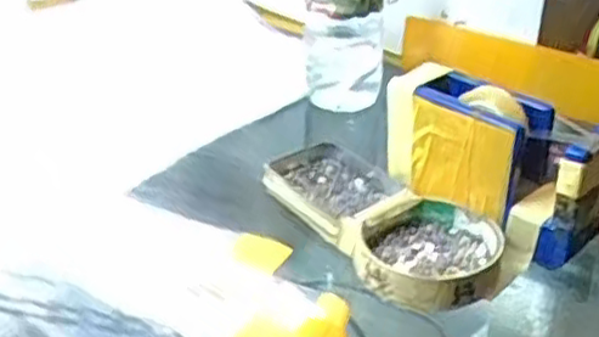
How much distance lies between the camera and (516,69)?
67.6cm

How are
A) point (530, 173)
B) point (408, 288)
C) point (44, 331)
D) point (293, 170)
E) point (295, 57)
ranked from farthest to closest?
point (295, 57)
point (293, 170)
point (530, 173)
point (408, 288)
point (44, 331)

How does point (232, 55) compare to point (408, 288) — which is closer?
point (408, 288)

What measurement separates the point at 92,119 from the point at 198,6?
6.40 inches

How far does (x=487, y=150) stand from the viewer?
0.463m

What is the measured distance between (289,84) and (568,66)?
281 millimetres

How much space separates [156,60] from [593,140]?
1.687 feet

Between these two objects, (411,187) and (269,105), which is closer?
(411,187)

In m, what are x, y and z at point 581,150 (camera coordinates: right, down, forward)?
(0.152, -0.010, 0.421)

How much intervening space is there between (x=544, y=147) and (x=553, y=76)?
228mm

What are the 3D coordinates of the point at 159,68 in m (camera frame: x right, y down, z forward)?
(-0.146, -0.104, 0.830)

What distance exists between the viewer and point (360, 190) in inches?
21.08

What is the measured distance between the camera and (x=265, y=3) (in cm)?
104.7

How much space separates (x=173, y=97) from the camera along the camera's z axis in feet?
2.738

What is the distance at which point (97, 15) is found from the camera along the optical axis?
80.3 cm

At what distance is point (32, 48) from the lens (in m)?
0.804

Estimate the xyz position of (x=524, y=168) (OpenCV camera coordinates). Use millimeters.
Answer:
(138, 0, 481)

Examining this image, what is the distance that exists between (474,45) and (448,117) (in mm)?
230

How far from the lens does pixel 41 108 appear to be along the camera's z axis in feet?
2.699

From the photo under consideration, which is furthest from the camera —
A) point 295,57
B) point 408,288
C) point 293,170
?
point 295,57

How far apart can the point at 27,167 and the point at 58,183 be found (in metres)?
0.036

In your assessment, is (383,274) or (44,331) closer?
(44,331)

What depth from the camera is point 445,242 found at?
47.9 cm
